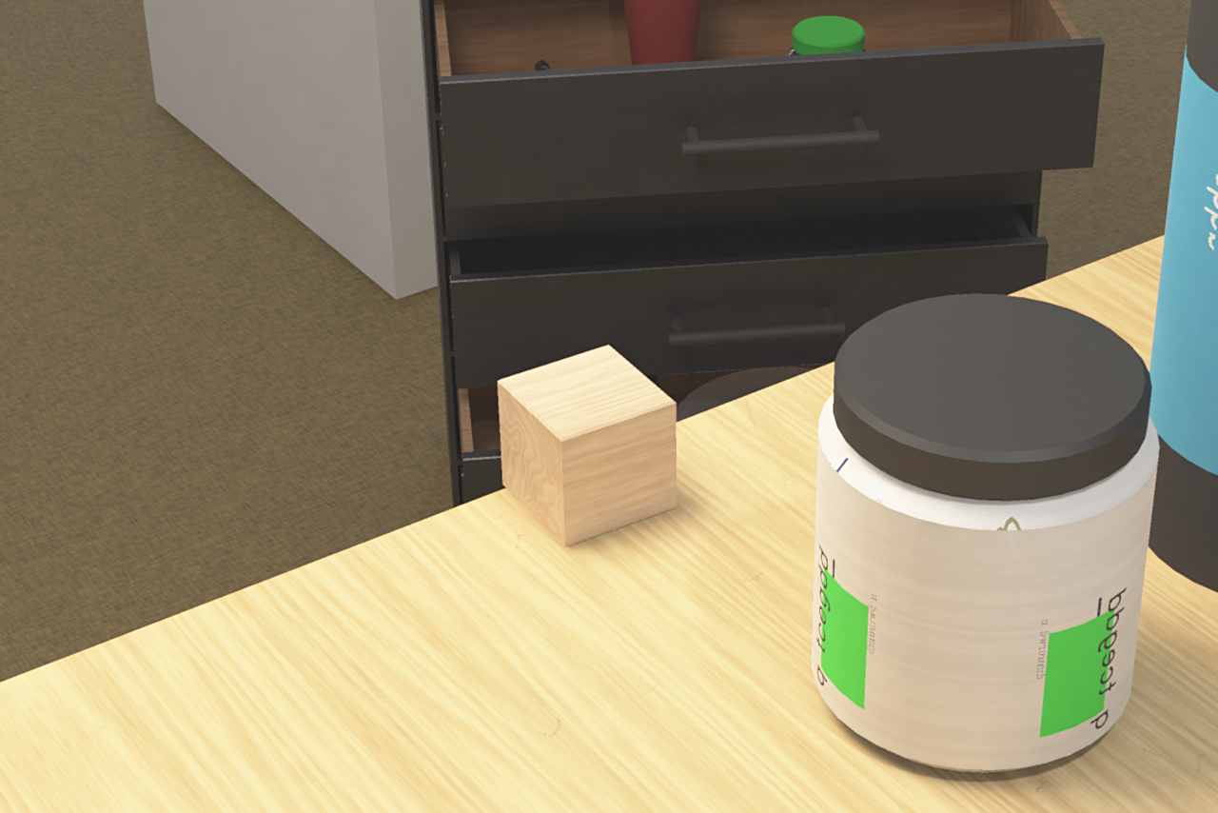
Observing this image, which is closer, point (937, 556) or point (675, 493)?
point (937, 556)

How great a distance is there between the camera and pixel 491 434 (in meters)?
2.280

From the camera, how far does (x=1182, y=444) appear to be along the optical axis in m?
0.731

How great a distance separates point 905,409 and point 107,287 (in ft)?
7.320

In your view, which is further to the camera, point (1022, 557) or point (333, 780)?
point (333, 780)

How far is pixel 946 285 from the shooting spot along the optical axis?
2.125 metres

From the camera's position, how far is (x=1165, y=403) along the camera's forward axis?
735 mm

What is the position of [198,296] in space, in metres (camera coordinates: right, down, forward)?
(-0.451, -0.121, 2.752)

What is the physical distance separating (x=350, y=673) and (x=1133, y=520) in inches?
8.93

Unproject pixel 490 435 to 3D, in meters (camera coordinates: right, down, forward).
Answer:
(-0.108, 0.026, 2.278)

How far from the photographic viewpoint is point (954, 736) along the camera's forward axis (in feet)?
2.178

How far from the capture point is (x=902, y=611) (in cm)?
65.0

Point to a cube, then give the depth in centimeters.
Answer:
(588, 445), 75.3 centimeters

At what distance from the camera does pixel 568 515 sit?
0.762 metres

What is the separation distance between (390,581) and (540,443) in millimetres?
62

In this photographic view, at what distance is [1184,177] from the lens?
2.297 feet

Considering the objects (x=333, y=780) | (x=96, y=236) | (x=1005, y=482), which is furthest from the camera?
(x=96, y=236)

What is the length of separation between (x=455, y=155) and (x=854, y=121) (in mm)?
305
